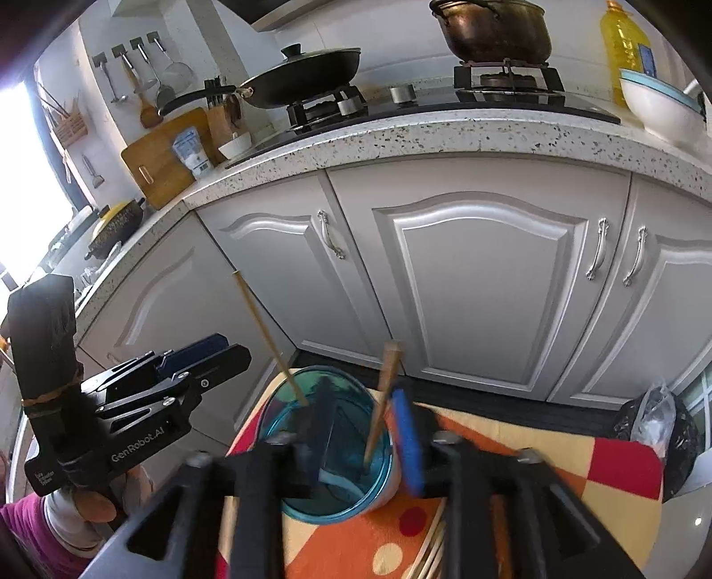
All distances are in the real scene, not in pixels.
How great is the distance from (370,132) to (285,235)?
1.045 feet

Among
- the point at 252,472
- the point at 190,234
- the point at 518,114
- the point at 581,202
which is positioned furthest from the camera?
the point at 190,234

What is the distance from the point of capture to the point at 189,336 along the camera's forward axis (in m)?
0.663

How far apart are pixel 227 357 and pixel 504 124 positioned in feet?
1.092

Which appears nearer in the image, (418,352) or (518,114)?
(518,114)

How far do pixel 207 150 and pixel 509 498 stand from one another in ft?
3.705

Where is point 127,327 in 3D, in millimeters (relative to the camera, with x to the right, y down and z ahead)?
(-563, 27, 491)

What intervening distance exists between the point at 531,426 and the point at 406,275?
1.854 ft

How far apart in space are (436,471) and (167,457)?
2.898 feet

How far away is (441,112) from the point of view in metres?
0.269

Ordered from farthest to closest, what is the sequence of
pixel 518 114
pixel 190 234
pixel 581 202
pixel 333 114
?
pixel 190 234
pixel 333 114
pixel 581 202
pixel 518 114

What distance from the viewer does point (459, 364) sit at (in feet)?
2.209

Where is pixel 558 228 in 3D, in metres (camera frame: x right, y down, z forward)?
(0.274, -0.121, 0.288)

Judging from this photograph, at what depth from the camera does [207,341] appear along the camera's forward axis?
18.5 centimetres

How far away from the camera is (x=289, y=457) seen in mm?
78

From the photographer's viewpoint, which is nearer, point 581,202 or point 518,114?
point 518,114

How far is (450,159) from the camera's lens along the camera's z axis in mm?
290

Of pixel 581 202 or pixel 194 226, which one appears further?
pixel 194 226

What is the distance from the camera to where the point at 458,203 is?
34.3 cm

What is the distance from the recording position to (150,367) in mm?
152

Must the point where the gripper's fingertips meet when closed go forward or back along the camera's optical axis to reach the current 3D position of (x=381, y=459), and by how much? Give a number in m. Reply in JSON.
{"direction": "forward", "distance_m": 0.052}

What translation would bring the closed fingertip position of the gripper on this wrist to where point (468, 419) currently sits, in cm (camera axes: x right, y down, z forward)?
(12.6, 8.4, 15.7)

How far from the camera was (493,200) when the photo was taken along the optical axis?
0.311 metres

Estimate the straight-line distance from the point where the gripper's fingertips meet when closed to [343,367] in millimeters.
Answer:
847

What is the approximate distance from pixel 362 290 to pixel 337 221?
0.583ft

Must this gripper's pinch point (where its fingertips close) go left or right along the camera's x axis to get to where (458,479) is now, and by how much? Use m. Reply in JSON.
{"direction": "right", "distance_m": 0.026}

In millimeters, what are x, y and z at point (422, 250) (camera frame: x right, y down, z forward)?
(104, -110, 436)
